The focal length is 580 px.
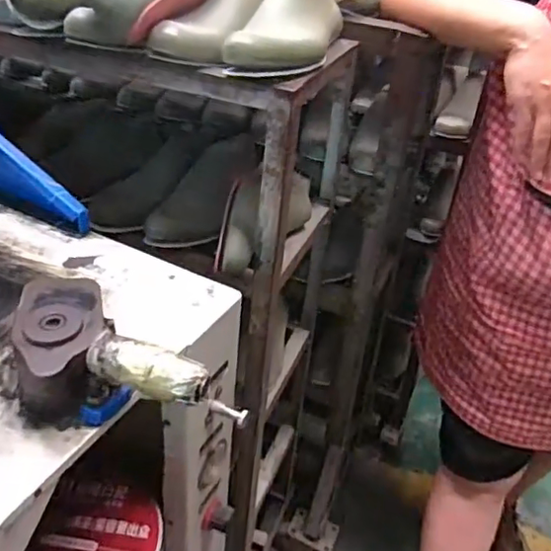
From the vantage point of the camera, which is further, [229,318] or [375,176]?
[375,176]

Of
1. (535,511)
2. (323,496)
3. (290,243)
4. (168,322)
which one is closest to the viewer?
(168,322)

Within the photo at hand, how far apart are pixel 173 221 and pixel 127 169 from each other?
9.03 inches

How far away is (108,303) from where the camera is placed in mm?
580

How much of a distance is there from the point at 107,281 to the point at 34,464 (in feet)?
0.71

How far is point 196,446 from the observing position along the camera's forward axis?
0.65 meters

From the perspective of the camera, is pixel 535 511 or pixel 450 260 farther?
pixel 535 511

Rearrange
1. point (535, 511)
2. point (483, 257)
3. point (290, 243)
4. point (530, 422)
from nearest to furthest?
point (290, 243) → point (483, 257) → point (530, 422) → point (535, 511)

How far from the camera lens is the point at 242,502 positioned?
0.96 m

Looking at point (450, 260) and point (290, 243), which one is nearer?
point (290, 243)

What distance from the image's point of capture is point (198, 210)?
76.0 cm

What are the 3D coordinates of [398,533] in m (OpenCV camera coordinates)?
(0.305, 0.635, 1.519)

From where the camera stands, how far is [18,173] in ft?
2.25

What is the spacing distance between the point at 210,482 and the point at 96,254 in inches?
11.89

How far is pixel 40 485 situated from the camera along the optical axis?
0.43m

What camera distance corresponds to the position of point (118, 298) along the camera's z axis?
0.59 meters

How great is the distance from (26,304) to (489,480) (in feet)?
2.77

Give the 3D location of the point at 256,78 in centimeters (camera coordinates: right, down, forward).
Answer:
(-2.0, -20.6, 59.2)

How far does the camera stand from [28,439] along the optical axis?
0.45 meters

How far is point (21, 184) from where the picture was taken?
2.262 feet

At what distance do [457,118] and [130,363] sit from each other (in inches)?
34.05

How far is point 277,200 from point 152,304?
6.96 inches

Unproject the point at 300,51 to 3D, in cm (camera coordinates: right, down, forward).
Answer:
(2.7, -24.0, 60.6)
